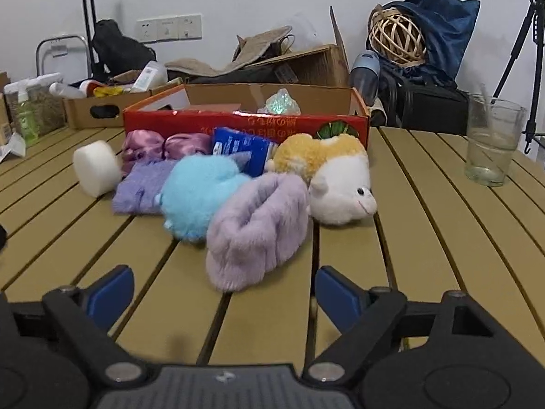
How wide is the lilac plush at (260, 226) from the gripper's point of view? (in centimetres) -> 6.1 centimetres
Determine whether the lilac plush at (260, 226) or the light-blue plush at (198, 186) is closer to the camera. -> the lilac plush
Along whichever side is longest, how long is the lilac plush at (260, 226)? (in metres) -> 0.093 metres
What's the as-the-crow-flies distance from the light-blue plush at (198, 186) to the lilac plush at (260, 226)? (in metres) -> 0.086 metres
